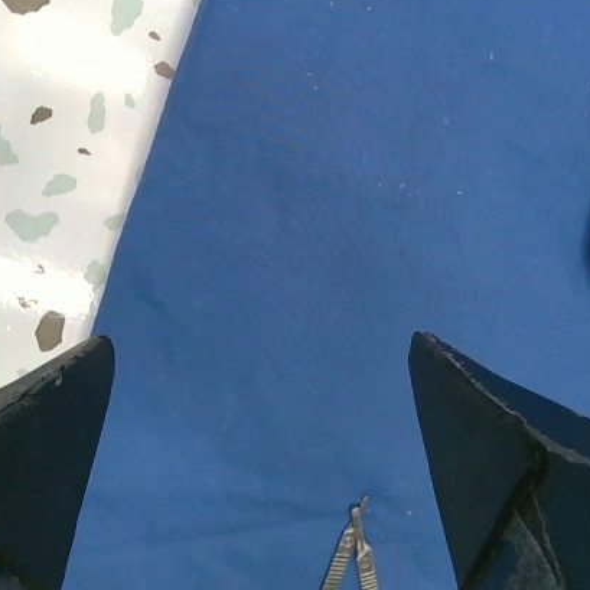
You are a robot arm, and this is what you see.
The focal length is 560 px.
**Tell me the distance from the camera to the tweezers near (352,546). No need to be exact.**
31 centimeters

**Should the hand be moved left or right to match up with the tweezers near (352,546)?**
right

